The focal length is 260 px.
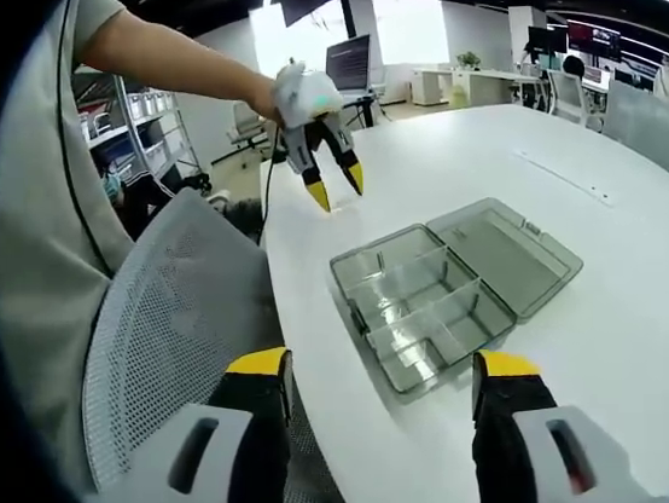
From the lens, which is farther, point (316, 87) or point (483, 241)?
point (483, 241)

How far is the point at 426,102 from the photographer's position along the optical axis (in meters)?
3.806

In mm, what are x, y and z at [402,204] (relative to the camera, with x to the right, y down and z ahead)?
(112, -77, 404)

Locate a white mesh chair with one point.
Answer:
(161, 321)

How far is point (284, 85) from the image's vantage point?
0.236 m

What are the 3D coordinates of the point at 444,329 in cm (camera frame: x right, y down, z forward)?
(10.6, 7.8, 22.5)

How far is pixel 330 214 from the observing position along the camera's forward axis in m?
0.436

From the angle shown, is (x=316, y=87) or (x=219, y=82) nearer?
(x=316, y=87)

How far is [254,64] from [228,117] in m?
0.996

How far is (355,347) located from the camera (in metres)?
0.243

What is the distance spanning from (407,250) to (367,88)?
0.749 meters

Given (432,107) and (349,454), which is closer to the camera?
(349,454)

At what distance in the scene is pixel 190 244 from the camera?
0.919 ft

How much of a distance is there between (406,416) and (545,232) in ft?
0.821

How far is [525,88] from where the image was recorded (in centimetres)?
247.0

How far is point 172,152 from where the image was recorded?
2499 millimetres

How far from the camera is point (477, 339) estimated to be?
205 mm

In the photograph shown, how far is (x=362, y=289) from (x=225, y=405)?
180 millimetres

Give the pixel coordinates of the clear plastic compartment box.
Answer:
(422, 305)
